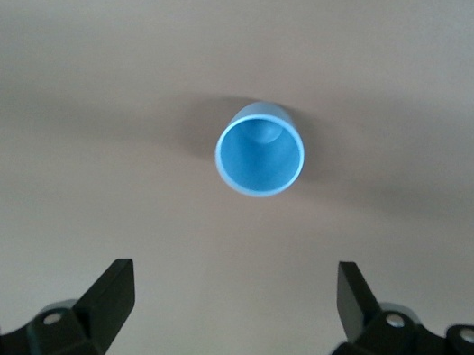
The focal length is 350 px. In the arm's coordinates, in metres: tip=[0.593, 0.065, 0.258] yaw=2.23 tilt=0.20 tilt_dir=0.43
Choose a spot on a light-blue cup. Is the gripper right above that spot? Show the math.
Light-blue cup: pixel (260, 153)
Spot straight below the gripper: (260, 124)
Error right in the image ≈ 0.002 m
Error up in the image ≈ -0.029 m
Image right, in the arm's axes = (cos(yaw), sin(yaw)) = (cos(2.23), sin(2.23)) = (-0.612, 0.790)
Image up, in the arm's axes = (-sin(yaw), cos(yaw)) = (-0.790, -0.612)
Move = error right × image right + error up × image up = 0.002 × (-0.612, 0.790) + (-0.029) × (-0.790, -0.612) = (0.022, 0.019) m
New position = tip + move = (0.593, 0.065) + (0.022, 0.019) = (0.615, 0.084) m
Distance to move = √(0.022² + 0.019²) = 0.029 m
Lined up (within 0.02 m)? 0.029 ≥ 0.02, so no
